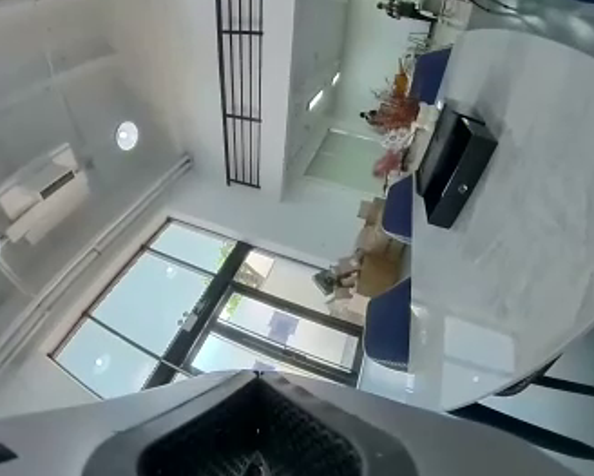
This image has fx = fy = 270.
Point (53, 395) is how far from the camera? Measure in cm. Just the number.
265.3
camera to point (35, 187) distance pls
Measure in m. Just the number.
2.891
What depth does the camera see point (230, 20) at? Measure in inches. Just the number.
138.6
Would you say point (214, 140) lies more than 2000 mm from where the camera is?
Yes.
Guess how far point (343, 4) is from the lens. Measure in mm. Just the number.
4476
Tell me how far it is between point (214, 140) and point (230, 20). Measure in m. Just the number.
2.257
